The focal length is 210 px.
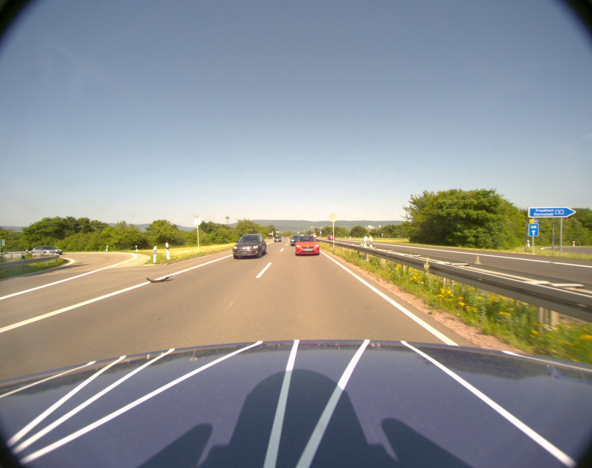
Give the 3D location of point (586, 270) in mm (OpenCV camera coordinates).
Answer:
(12552, 1470, 9015)

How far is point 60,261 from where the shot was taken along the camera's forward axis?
22301 millimetres

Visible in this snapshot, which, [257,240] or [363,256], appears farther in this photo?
[257,240]

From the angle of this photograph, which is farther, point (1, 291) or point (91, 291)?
point (1, 291)

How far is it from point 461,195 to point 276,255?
23.4 metres

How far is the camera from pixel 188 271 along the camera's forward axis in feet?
33.6

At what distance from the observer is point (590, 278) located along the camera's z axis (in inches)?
301

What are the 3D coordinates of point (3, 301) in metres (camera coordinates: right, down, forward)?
(-8.81, 1.96, 6.24)

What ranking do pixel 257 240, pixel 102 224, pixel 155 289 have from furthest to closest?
pixel 102 224 > pixel 257 240 > pixel 155 289

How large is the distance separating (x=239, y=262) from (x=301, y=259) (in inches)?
151

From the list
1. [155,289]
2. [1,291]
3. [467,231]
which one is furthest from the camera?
[467,231]

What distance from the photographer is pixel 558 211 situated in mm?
14807

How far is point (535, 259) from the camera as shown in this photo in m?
12.4

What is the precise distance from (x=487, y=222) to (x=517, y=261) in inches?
517

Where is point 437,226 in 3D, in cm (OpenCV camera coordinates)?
(1961, -139, 2916)

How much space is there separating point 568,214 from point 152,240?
67841 millimetres

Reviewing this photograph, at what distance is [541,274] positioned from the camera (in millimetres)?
8580

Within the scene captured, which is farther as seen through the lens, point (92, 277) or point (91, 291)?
point (92, 277)

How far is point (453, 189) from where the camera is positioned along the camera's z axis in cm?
2761

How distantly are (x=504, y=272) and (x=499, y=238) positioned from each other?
1841 centimetres

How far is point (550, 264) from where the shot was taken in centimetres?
1058

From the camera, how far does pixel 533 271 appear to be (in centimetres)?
890

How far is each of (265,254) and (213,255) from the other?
5.48 metres
